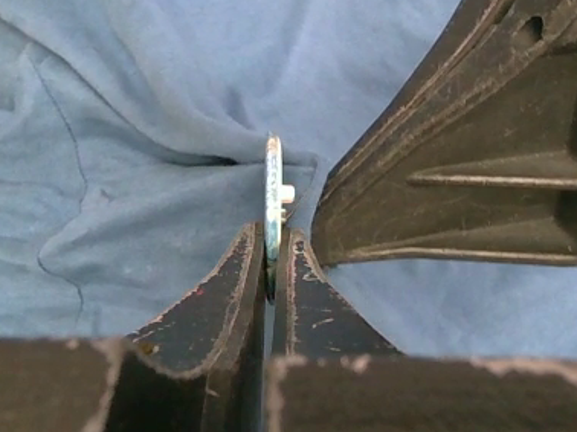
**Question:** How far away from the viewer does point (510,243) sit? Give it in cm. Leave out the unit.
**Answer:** 16.1

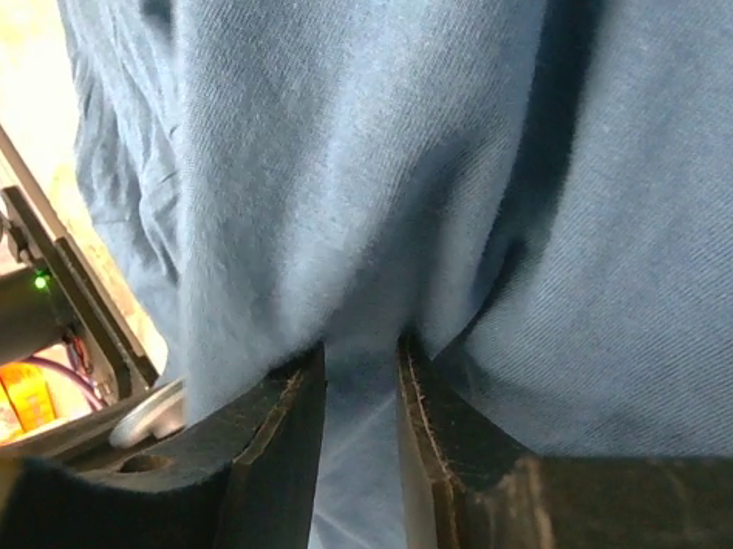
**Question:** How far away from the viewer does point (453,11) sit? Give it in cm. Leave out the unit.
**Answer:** 8.0

